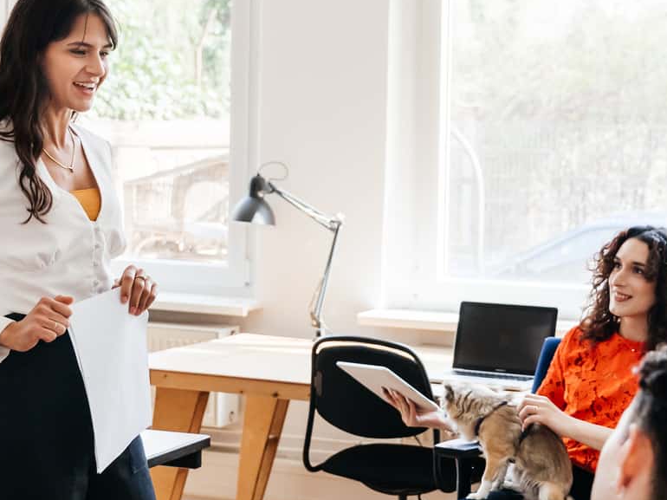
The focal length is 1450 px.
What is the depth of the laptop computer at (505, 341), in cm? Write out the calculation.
Edge pixels: (455, 333), (555, 333)
Real size ≈ 30.2 cm
Size in the image = 555 − 455 = 100 px
Depth = focal length × real size / size in the image = 1450 × 30.2 / 100 = 437.9 cm
